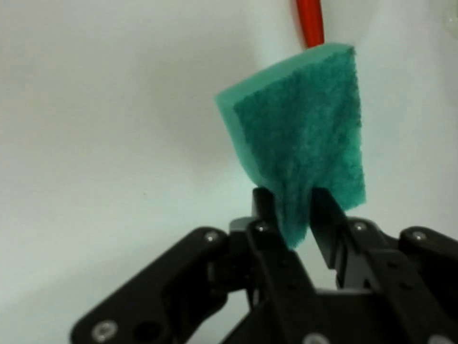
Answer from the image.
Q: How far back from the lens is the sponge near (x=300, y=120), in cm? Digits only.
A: 14.9
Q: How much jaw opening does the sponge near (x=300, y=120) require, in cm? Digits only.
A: 5.7
